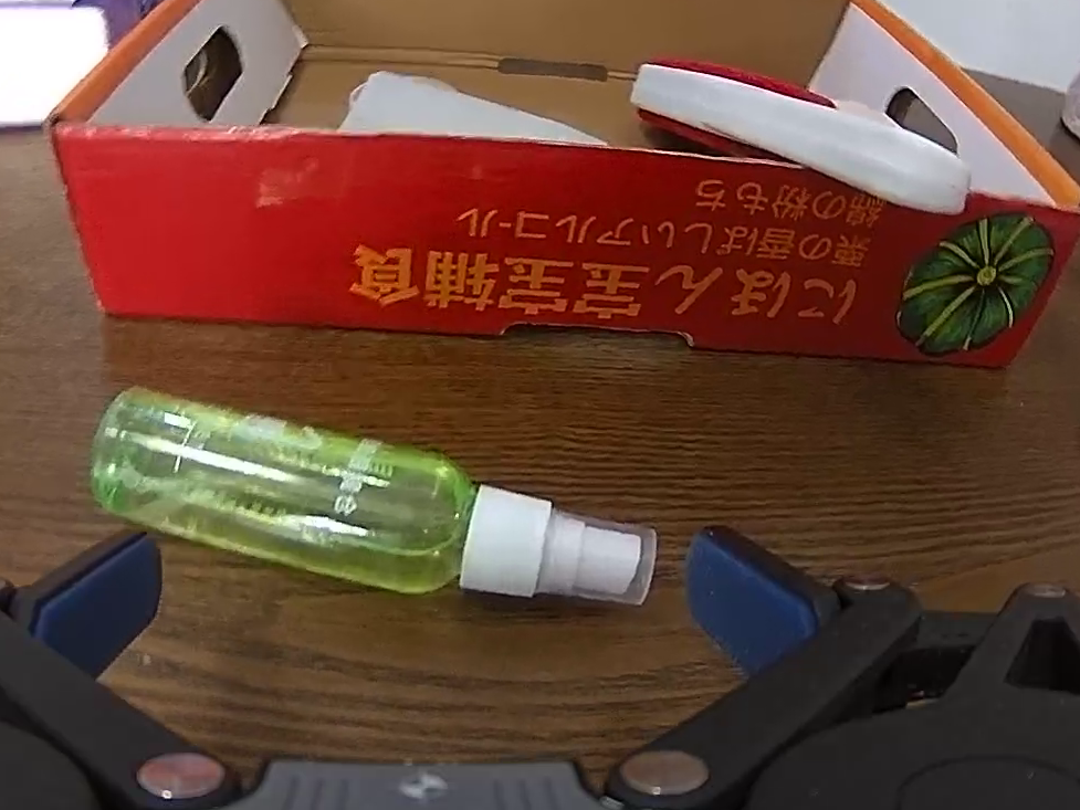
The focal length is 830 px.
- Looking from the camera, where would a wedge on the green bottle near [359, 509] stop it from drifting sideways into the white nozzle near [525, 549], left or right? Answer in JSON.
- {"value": "right"}
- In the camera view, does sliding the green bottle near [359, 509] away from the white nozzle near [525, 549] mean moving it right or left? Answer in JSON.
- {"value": "left"}
